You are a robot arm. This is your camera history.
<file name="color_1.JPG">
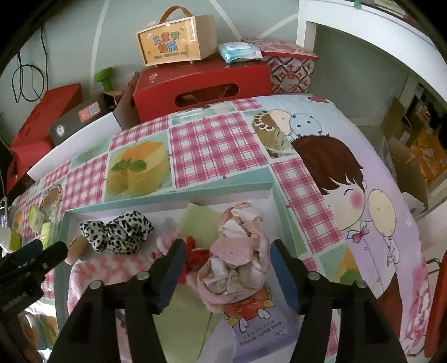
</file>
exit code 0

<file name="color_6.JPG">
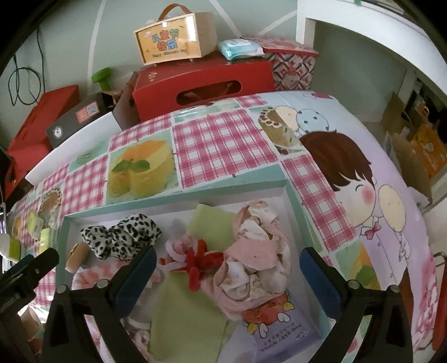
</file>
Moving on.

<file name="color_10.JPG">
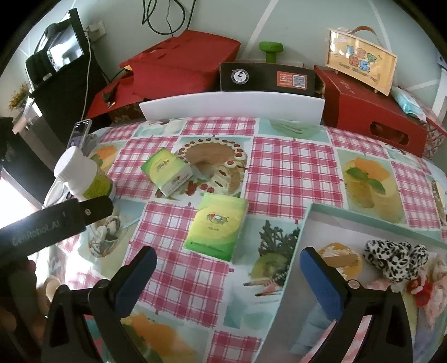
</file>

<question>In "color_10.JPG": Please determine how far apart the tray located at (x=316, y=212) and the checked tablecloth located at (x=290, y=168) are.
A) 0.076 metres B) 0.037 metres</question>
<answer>A</answer>
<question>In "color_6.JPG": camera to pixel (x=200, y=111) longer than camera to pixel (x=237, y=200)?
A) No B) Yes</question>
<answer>B</answer>
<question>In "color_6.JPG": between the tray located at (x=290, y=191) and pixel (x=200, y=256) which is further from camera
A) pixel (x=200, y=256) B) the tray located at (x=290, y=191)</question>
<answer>B</answer>
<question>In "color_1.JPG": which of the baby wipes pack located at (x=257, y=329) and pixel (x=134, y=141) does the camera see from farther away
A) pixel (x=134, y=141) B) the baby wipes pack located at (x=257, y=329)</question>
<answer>A</answer>
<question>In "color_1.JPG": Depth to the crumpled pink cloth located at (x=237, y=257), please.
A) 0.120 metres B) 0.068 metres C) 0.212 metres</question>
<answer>A</answer>
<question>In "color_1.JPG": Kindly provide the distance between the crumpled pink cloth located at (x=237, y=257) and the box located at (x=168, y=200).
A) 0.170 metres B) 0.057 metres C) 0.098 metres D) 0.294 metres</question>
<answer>C</answer>
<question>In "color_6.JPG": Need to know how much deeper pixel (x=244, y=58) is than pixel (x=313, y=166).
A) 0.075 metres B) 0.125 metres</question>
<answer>B</answer>
